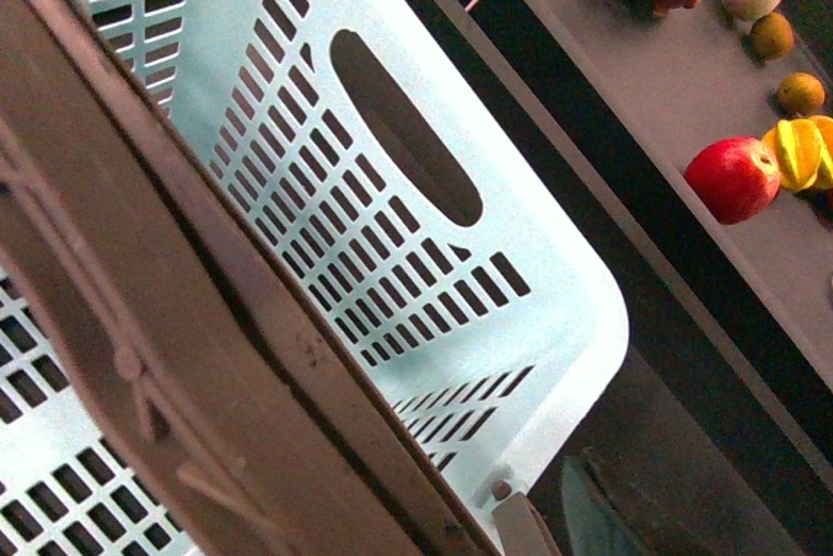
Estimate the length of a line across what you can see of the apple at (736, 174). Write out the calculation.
Actual span ≈ 9.4 cm
Edge pixels: (712, 144), (763, 209)
Span in pixels = √((763 − 712)² + (209 − 144)²) = 83 px
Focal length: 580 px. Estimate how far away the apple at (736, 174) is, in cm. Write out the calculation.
Depth = focal length × actual span / span in pixels = 580 × 9.4 / 83 = 65.7 cm
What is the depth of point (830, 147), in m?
0.79
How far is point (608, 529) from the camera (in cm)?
8.3
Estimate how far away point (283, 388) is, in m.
0.07
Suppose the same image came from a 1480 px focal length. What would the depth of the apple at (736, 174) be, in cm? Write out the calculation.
Depth = focal length × actual span / span in pixels = 1480 × 9.4 / 83 = 167.6 cm
